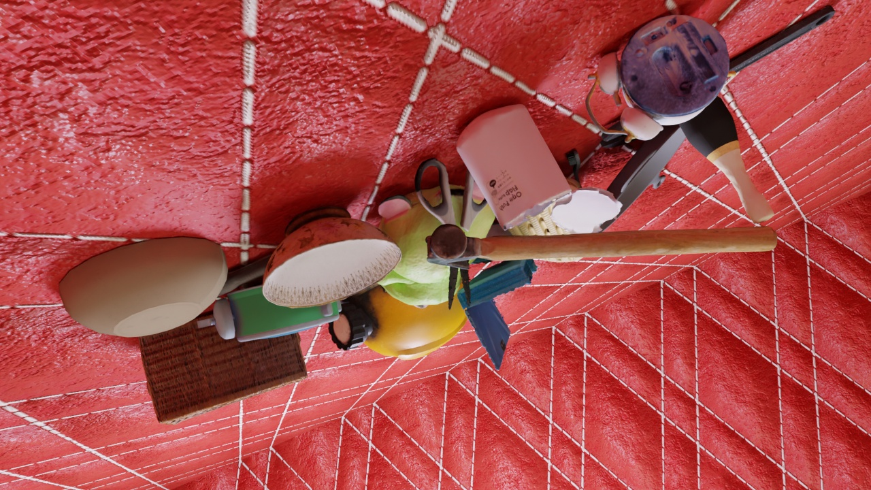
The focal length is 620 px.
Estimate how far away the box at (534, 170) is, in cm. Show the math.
Edge pixels: (477, 117), (591, 232)
Physical span parallel to the image plane ~ 15.7 cm
Span in the image = sqrt((591 - 477)**2 + (232 - 117)**2) = 162 px
Depth = focal length * physical span / span in the image = 620 * 15.7 / 162 = 60.1 cm
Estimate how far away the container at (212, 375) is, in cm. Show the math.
Edge pixels: (147, 388), (299, 336)
Physical span parallel to the image plane ~ 21.4 cm
Span in the image = sqrt((299 - 147)**2 + (388 - 336)**2) = 161 px
Depth = focal length * physical span / span in the image = 620 * 21.4 / 161 = 82.4 cm
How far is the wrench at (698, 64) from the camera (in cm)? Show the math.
Edge pixels: (633, 36), (824, 22)
Physical span parallel to the image plane ~ 21.8 cm
Span in the image = sqrt((824 - 633)**2 + (36 - 22)**2) = 192 px
Depth = focal length * physical span / span in the image = 620 * 21.8 / 192 = 70.4 cm
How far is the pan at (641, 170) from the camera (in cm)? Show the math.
Edge pixels: (684, 134), (620, 214)
Physical span parallel to the image plane ~ 14.2 cm
Span in the image = sqrt((684 - 620)**2 + (214 - 134)**2) = 102 px
Depth = focal length * physical span / span in the image = 620 * 14.2 / 102 = 86.3 cm
